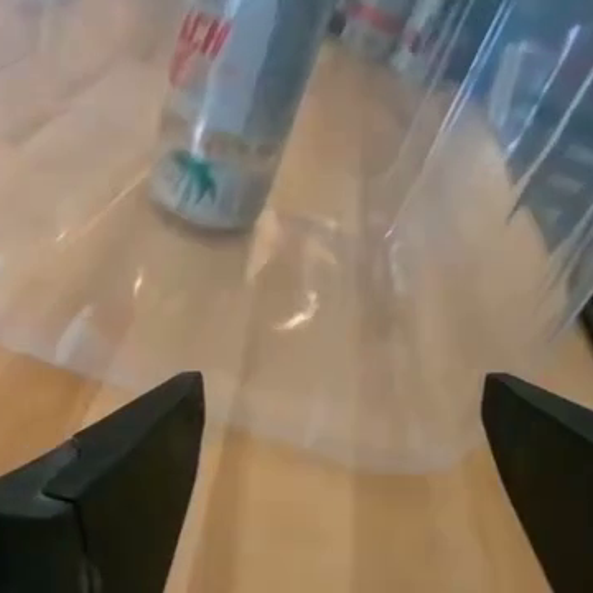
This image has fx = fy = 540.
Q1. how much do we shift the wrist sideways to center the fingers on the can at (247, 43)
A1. 0.030 meters left

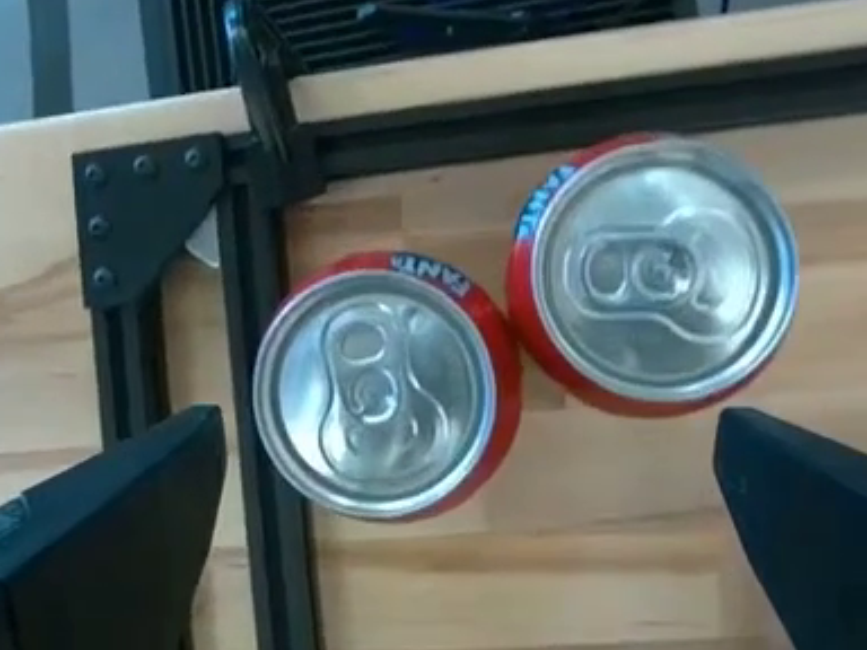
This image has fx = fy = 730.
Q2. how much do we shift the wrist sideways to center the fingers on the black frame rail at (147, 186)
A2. 0.108 meters left

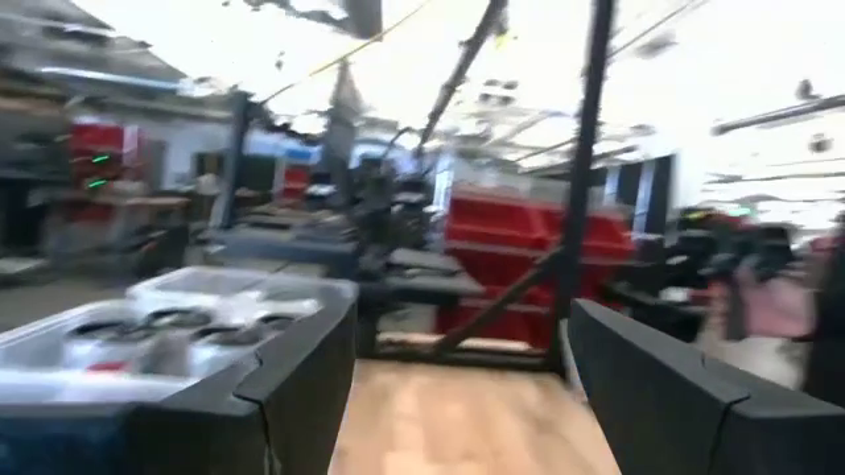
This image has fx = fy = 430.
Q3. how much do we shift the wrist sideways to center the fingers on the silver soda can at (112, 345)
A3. 0.237 meters left

